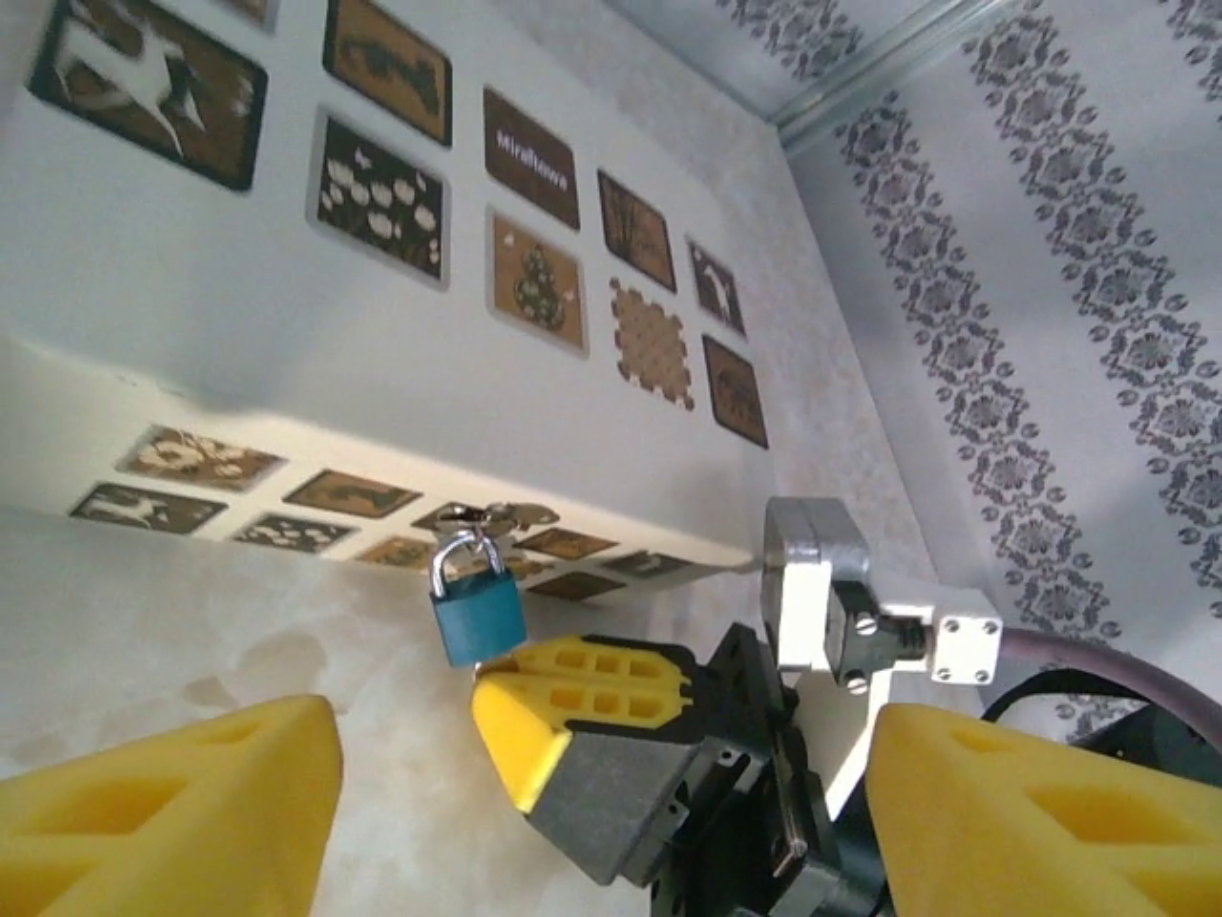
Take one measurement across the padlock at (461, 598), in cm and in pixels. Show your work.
Physical size ≈ 2.3 cm
Edge pixels: (433, 607), (514, 584)
Size in pixels = √((514 − 433)² + (607 − 584)²) = 84 px
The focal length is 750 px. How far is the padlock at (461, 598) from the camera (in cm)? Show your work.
Distance from the camera = focal length × physical size / size in pixels = 750 × 2.3 / 84 = 20.5 cm
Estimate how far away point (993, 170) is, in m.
0.684
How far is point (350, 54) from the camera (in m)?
0.191
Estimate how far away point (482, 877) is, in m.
0.234
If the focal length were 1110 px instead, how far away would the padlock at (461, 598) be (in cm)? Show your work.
Distance from the camera = focal length × physical size / size in pixels = 1110 × 2.3 / 84 = 30.4 cm
